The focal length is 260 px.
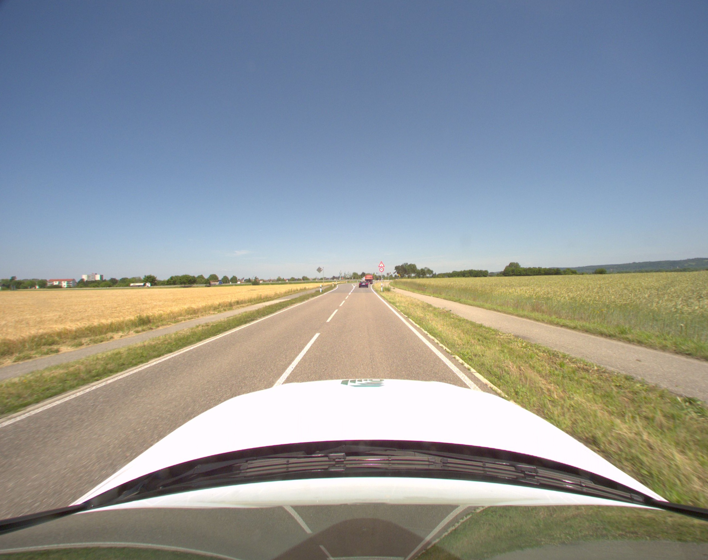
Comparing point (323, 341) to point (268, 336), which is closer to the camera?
point (323, 341)

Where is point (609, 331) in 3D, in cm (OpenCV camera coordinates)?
(776, 163, 822)

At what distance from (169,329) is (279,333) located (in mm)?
7769

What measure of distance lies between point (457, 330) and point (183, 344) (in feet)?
24.7

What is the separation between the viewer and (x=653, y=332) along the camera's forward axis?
781 centimetres

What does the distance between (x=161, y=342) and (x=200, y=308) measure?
12.9 metres

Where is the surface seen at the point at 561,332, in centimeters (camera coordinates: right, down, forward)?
(673, 176, 882)

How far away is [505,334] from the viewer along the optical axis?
27.0ft

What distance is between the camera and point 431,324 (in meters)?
8.51

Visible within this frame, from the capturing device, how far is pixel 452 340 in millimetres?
6366

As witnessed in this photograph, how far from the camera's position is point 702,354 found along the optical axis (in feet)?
19.7

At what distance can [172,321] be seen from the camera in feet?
46.8

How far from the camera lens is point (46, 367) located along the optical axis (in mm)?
6242

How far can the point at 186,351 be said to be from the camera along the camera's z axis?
6.05m

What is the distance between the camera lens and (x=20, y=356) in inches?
310

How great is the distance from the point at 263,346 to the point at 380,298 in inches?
580

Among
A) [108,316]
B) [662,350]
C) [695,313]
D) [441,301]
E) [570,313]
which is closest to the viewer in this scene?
[662,350]

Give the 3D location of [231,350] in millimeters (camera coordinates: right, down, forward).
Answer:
(-2850, 1600, 5921)

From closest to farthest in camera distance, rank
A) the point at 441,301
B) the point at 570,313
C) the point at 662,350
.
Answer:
the point at 662,350 < the point at 570,313 < the point at 441,301

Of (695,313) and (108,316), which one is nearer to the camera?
(695,313)

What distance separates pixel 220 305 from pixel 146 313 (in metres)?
6.75

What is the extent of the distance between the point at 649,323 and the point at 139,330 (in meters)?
19.9
